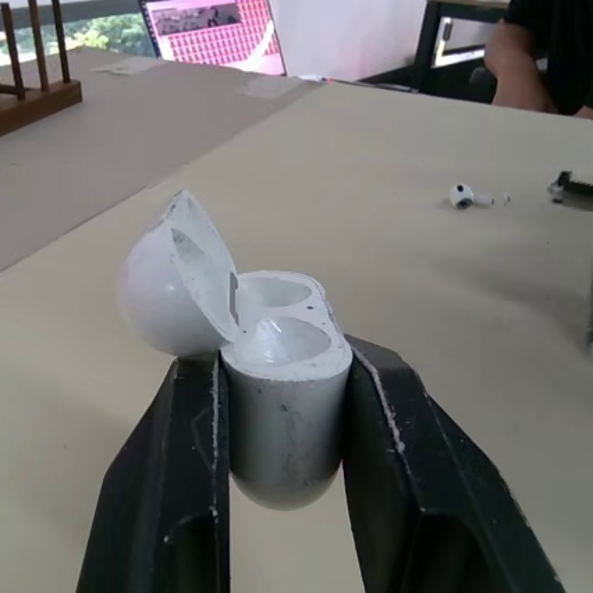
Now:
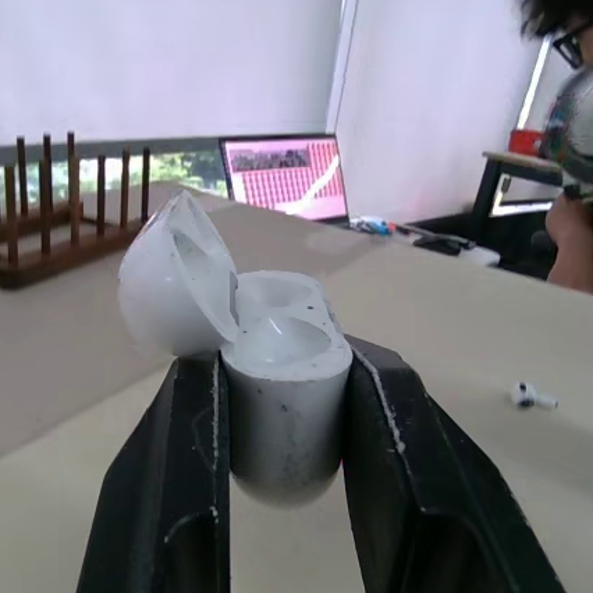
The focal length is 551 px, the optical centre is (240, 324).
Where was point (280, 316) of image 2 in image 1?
moved
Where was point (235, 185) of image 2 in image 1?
[164, 50]
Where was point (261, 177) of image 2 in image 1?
[189, 39]
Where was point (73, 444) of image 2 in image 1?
[21, 283]
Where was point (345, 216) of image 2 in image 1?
[283, 74]
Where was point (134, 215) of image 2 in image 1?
[55, 78]
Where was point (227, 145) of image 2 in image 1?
[148, 5]
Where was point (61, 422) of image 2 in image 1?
[6, 266]
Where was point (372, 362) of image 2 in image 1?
on the gripper
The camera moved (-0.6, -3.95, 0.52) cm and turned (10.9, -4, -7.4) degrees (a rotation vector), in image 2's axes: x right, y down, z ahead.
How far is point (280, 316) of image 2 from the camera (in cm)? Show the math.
Same point in image 1: it moved, so can't triangulate
Estimated depth ≈ 9.4 cm
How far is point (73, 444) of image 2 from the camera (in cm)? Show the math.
Same point in image 1: (21, 283)
Lens distortion: small
Corrected for the turn = (21, 283) rotated by (-10.9, 4, 7.4) degrees = (65, 363)
Shift in y = 363 − 444 = -81 px
Pixels from centre = 363 − 324 = 39 px
Depth = (focal length × move down − pixels from centre × move ahead) / shift = (551 × (-3.95) − 39 × 0.52) / (-81) = (-2176.45 − 20.28) / (-81) = -2196.73 / (-81) = 27.1 cm
